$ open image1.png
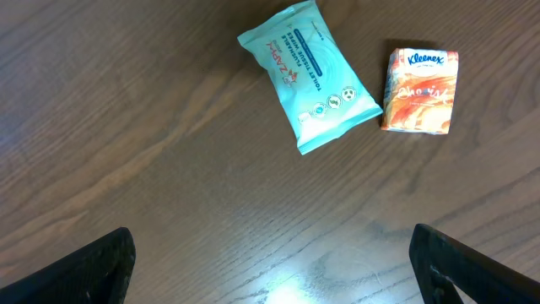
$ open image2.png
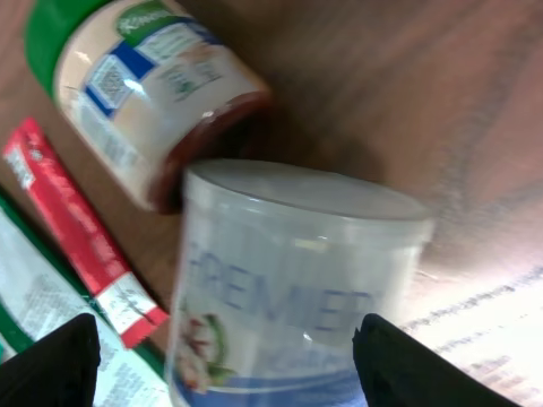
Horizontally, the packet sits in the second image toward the left.
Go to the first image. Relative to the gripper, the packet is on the right.
